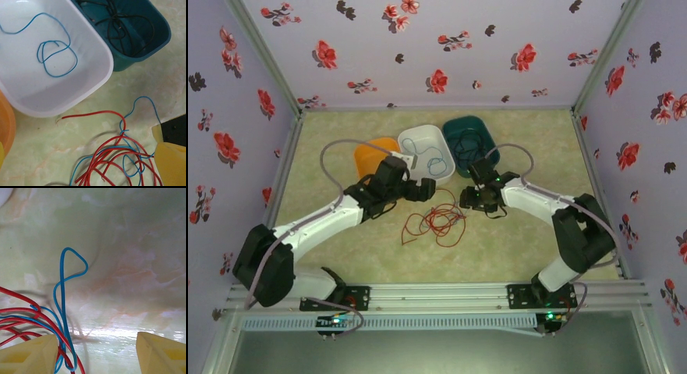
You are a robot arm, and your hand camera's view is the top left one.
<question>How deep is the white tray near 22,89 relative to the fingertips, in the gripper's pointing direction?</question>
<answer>14.0 centimetres</answer>
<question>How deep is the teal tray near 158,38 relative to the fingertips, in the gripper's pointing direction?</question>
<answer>25.9 centimetres</answer>
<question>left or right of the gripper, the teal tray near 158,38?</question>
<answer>right</answer>
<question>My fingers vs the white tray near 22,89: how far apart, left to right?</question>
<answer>left 8.9 centimetres</answer>
